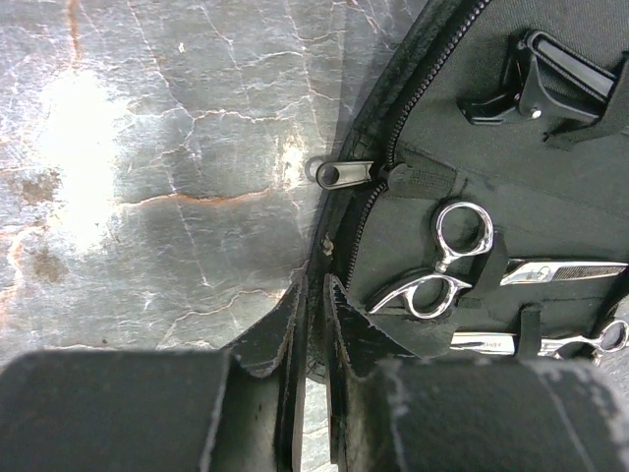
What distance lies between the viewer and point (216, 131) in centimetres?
12.7

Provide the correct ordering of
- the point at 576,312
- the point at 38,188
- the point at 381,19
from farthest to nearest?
the point at 576,312 > the point at 381,19 > the point at 38,188

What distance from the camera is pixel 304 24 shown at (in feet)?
0.414

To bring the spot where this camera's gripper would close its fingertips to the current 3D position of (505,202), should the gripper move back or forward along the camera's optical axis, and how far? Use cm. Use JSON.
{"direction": "forward", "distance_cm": 2.5}

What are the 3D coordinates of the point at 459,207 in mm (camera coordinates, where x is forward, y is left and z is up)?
(164, -59, 13)

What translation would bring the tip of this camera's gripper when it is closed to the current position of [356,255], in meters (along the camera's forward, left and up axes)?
(0.007, -0.016, 0.011)

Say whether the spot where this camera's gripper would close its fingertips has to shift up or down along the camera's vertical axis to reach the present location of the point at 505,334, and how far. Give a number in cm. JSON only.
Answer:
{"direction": "down", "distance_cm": 3.3}

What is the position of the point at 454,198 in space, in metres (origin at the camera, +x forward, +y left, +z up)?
(0.163, -0.057, 0.017)

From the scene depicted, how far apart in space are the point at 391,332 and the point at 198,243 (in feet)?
0.305

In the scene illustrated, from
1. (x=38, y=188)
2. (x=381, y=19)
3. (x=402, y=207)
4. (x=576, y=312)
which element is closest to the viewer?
(x=38, y=188)

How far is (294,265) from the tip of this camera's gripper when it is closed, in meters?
0.012

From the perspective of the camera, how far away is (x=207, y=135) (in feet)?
0.415

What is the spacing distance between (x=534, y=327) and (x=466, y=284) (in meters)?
0.065

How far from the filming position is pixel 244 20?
120 millimetres

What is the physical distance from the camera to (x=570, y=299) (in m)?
0.218

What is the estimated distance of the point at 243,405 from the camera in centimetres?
4.8

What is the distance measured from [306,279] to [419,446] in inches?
4.79

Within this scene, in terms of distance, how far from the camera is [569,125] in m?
0.158

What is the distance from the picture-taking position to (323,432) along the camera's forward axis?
0.188 meters

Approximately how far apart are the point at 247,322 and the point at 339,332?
0.223ft

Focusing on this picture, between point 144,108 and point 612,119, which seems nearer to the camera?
point 144,108

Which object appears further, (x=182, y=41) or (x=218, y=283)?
(x=218, y=283)

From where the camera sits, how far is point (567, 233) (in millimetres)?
196

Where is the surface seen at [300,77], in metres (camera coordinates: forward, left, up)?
(0.131, 0.007, 0.055)

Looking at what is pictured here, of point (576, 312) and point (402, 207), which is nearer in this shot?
point (402, 207)

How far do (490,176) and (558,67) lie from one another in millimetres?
47

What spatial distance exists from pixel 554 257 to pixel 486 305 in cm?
4.6
